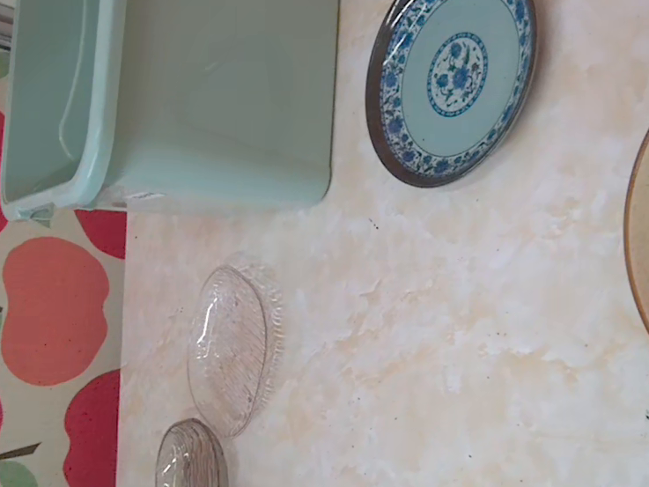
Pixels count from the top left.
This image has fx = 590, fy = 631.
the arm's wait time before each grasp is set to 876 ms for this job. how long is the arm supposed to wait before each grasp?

it's supposed to wait 876 ms before each grasp.

Depth reading at pixel [434, 306] in meters? Return JSON.

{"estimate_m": 0.399}

The countertop at pixel [475, 394] — depth in meters? Return JSON.

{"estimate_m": 0.363}

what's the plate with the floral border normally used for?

it's normally used for serving or holding food.

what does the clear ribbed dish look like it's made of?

clear glass or plastic

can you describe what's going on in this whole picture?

a few dishes are spread out on a pale, marbled surface, including a patterned plate and some see-through ribbed pieces. a big pale green container sits in the upper left, and there's a fruit-patterned print along the left edge.

